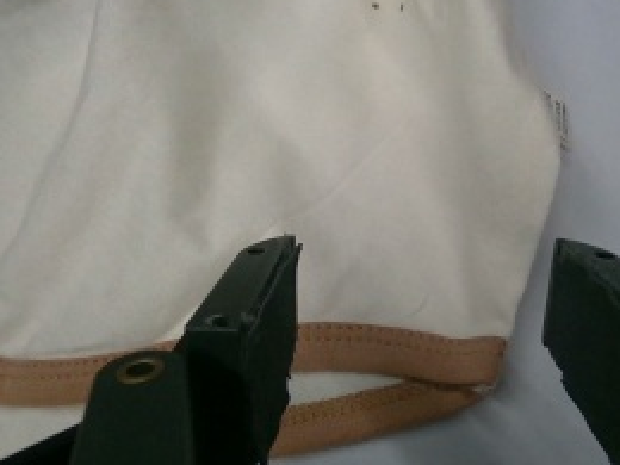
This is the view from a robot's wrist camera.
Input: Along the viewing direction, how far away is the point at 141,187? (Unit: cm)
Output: 15cm
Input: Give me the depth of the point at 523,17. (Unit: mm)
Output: 171mm
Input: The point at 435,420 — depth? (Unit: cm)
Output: 12cm
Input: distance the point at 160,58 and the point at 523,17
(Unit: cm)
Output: 12cm
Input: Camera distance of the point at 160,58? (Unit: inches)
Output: 7in
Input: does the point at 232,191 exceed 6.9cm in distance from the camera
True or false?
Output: True
